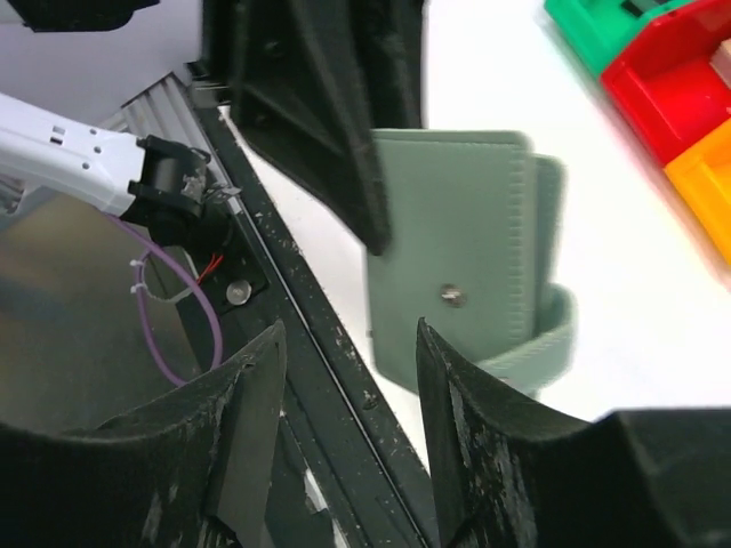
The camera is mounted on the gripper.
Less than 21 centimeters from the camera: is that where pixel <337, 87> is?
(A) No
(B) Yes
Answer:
(B)
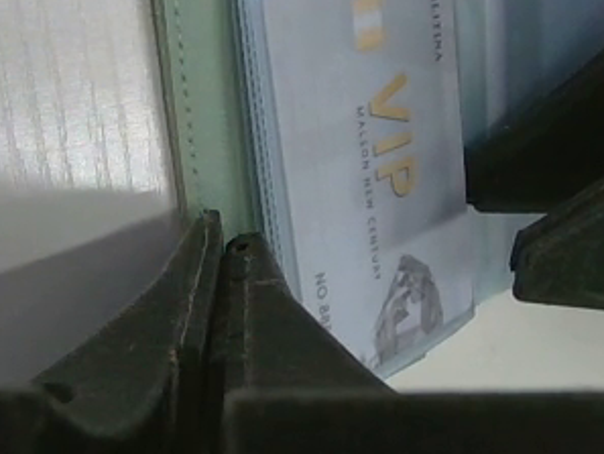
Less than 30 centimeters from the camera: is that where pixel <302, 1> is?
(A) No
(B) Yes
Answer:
(B)
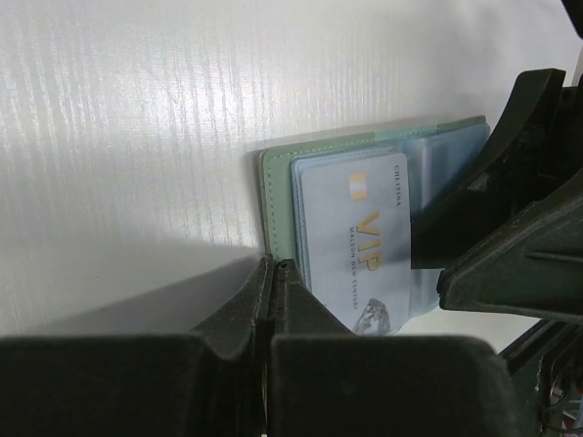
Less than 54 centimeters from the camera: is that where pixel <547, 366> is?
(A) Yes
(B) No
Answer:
(A)
